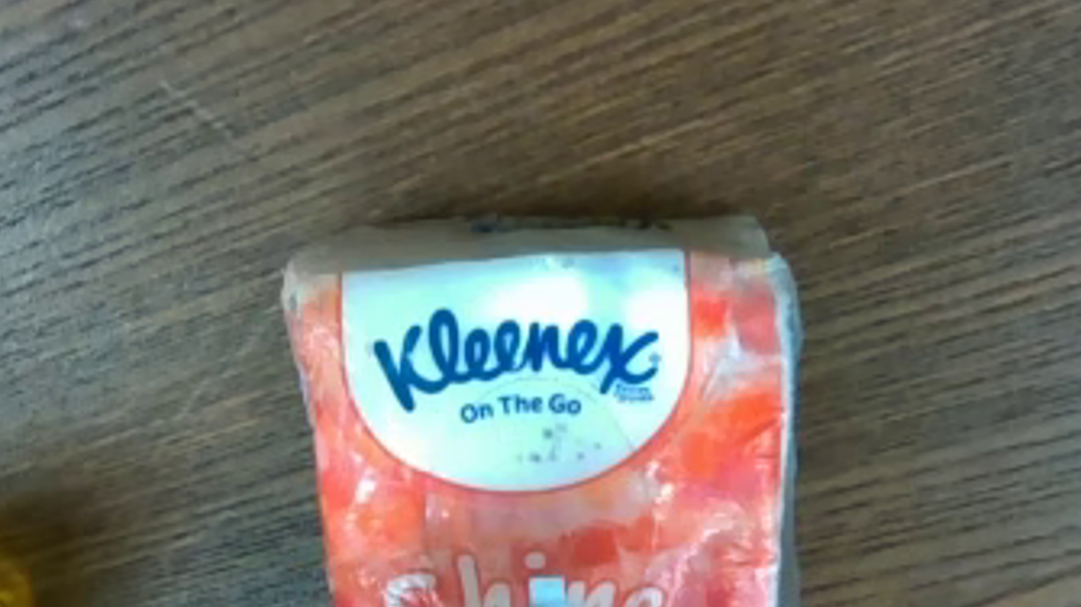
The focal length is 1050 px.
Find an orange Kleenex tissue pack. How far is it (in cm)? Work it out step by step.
Location: (543, 366)
Edges: (324, 531), (788, 531)
Span in the image = 788 - 324 = 464 px
Physical span ≈ 5.2 cm
Depth = focal length * physical span / span in the image = 1050 * 5.2 / 464 = 11.8 cm
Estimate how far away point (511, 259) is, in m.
0.111
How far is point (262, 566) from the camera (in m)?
0.152
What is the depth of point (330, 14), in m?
0.129
